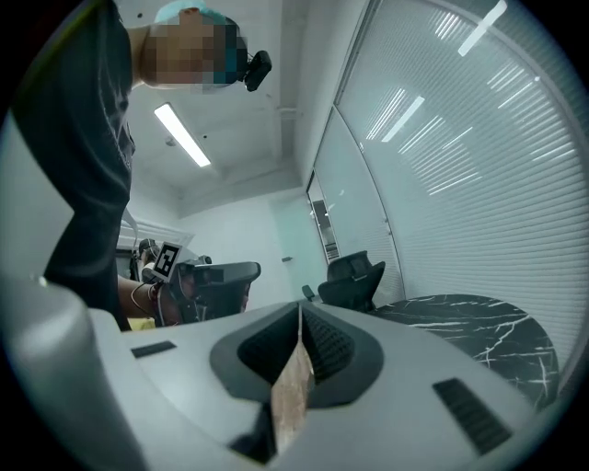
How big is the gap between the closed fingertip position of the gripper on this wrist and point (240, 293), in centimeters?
15.1

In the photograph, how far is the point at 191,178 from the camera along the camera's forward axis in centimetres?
294.8

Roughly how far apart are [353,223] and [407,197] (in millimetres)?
741

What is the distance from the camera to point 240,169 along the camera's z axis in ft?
10.740

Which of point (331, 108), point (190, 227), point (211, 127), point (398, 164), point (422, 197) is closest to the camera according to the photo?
point (422, 197)

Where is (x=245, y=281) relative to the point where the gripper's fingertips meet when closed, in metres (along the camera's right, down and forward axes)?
(-0.076, 0.023, 0.097)

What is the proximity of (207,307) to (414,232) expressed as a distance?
1.006 m

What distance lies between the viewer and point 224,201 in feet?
10.157

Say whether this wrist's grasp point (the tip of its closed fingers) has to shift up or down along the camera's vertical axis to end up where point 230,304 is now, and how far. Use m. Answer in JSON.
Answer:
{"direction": "down", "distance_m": 0.068}

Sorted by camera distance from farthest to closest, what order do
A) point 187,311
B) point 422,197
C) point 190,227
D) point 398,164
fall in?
1. point 190,227
2. point 398,164
3. point 422,197
4. point 187,311

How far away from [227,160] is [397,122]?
3.478 m

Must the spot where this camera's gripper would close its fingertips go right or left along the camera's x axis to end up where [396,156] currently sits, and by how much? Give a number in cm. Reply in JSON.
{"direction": "right", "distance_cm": 61.0}

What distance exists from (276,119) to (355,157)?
194.6cm

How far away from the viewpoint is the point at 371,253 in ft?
4.001

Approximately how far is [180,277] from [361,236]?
143.4 cm

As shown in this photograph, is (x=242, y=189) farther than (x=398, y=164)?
Yes

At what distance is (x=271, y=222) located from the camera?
10.053 ft

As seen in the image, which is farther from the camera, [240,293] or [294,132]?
[294,132]

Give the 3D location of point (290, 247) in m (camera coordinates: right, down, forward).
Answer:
(-0.163, 0.316, 2.984)

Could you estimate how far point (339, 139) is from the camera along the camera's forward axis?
1.242m

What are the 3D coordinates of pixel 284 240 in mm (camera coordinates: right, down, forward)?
(-285, 157, 3004)

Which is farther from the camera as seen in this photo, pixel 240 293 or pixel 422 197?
pixel 422 197

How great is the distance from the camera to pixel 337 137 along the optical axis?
1269mm

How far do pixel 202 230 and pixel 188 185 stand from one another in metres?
1.440

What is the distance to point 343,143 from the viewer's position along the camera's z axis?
3.922 feet

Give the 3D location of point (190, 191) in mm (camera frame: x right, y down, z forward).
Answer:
(-2865, -1116, 3104)

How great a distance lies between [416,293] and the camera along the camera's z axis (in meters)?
0.727
